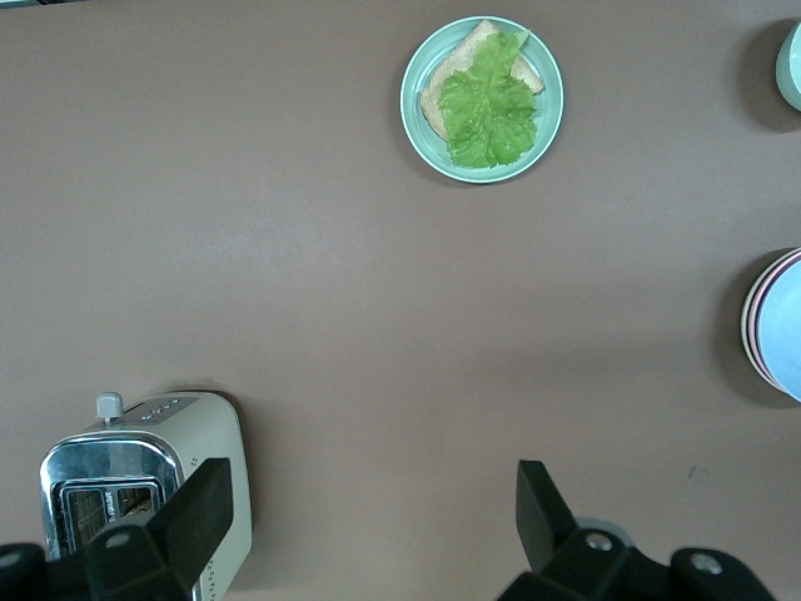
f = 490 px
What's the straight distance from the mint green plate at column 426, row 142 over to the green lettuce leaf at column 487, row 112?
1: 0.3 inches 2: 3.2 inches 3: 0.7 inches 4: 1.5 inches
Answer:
2
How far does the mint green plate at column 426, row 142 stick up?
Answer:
0.8 inches.
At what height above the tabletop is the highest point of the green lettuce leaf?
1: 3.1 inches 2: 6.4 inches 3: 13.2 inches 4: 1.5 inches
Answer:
4
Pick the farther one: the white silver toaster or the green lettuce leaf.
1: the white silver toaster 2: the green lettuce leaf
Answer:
2
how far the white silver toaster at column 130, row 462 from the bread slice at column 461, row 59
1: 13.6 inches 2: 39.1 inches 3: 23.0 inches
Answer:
3
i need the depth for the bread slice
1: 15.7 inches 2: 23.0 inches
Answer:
2
